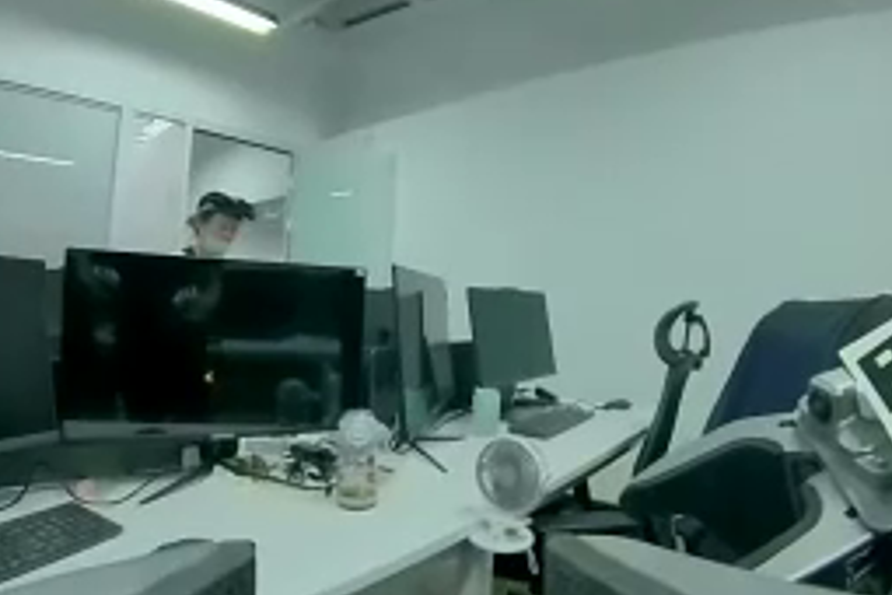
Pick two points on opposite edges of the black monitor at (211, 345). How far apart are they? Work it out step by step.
True size ≈ 34.6 cm
Edges: (211, 260), (211, 432)
Apparent size = 432 − 260 = 172 px
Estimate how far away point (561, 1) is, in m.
3.292
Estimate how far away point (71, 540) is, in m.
0.661
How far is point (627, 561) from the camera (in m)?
0.085
